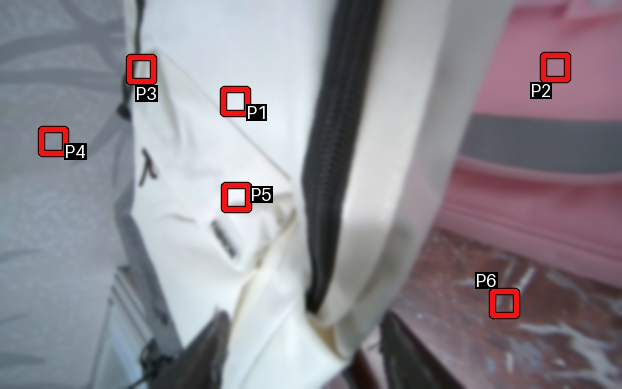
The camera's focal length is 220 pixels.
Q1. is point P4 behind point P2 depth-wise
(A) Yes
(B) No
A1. (A)

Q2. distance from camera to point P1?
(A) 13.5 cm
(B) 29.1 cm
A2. (A)

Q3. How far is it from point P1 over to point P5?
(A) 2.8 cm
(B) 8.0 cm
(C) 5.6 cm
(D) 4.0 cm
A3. (C)

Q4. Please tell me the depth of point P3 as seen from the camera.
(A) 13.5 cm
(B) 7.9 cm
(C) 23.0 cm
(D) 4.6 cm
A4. (C)

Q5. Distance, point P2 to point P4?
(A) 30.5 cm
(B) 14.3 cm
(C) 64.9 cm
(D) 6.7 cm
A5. (C)

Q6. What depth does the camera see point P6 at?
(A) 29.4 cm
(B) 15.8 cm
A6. (B)

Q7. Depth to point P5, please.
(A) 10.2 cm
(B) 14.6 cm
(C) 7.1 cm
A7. (B)

